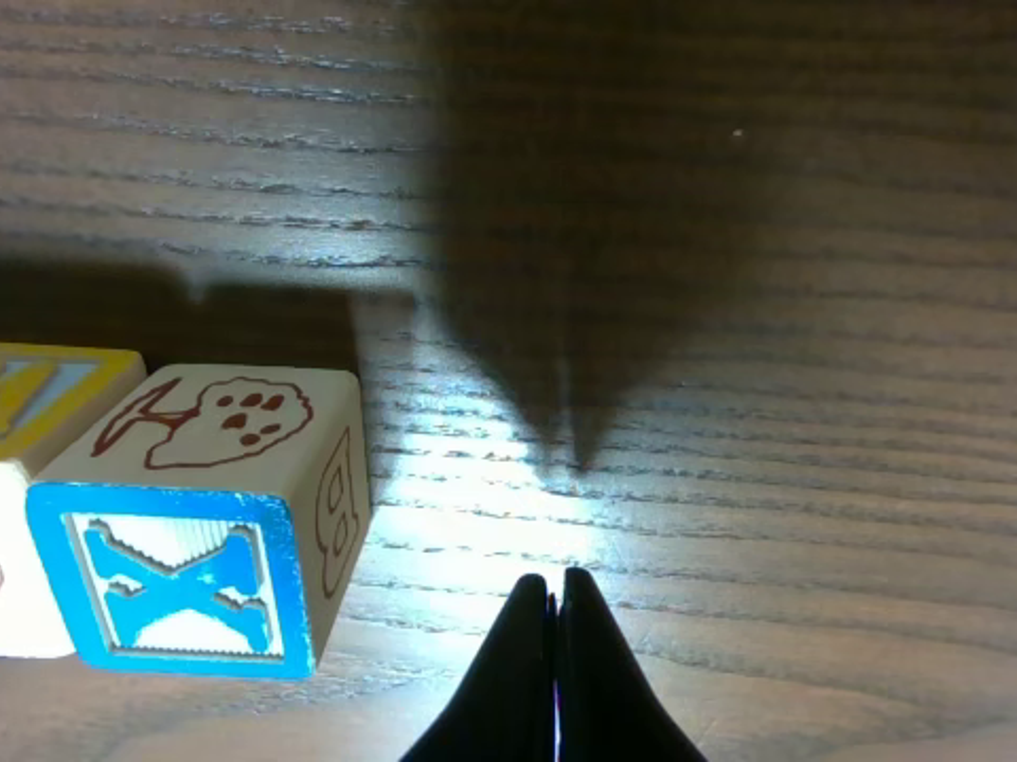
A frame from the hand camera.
Test: the snail block at pixel (198, 509) width greater than 8.3 centimetres?
no

